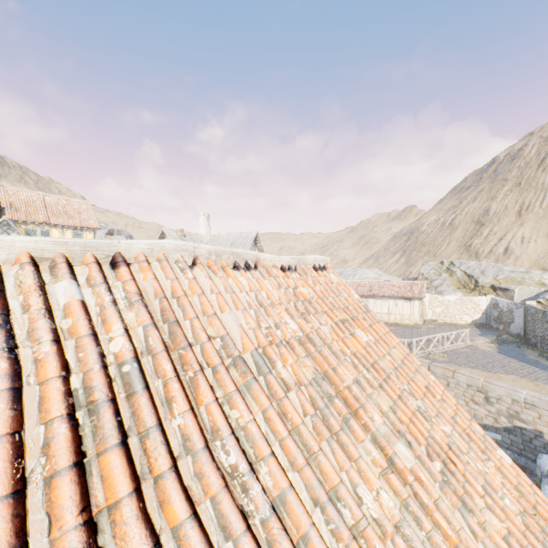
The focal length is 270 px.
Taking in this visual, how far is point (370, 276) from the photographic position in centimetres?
4572

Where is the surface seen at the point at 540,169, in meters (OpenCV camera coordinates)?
(57.65, -22.48, 59.22)

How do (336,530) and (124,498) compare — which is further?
(336,530)

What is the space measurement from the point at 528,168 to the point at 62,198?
88.8 meters

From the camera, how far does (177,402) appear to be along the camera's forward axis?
1627 mm

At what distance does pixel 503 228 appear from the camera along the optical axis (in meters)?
54.1

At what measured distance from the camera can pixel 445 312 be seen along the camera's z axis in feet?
101

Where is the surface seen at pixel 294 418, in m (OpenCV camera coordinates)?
(0.15, 1.08, 2.04)

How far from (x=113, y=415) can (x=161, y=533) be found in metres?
0.56

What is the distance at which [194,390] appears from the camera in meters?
1.79

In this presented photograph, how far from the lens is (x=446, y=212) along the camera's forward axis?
76375 millimetres

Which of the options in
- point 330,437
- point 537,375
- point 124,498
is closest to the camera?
point 124,498

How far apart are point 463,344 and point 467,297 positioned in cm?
1095

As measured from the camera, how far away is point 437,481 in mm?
2486

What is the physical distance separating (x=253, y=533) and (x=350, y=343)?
2291mm

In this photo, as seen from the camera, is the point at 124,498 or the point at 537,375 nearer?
the point at 124,498

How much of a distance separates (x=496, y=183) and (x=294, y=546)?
8959 cm

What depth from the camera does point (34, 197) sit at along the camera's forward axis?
24953 mm

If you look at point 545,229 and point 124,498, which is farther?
point 545,229

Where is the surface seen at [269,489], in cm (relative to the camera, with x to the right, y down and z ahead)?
(-3, 128, 163)

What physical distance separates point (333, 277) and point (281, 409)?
309 cm

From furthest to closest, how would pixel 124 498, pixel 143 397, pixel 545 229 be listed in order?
pixel 545 229 > pixel 143 397 > pixel 124 498

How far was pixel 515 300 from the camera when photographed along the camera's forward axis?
27797mm
